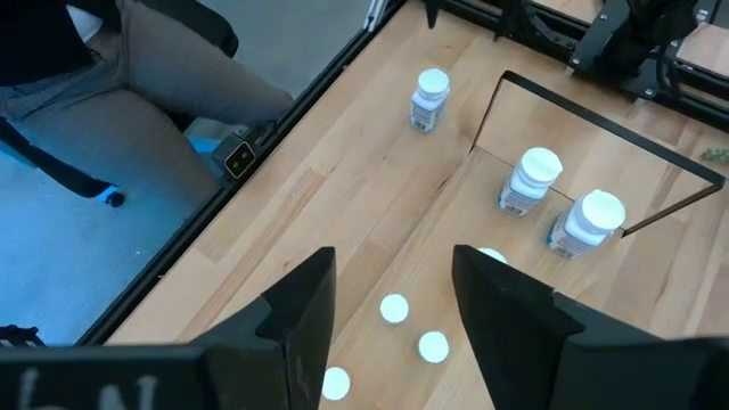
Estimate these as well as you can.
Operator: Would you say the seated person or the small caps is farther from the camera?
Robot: The seated person.
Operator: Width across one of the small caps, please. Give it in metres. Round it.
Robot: Approximately 0.03 m.
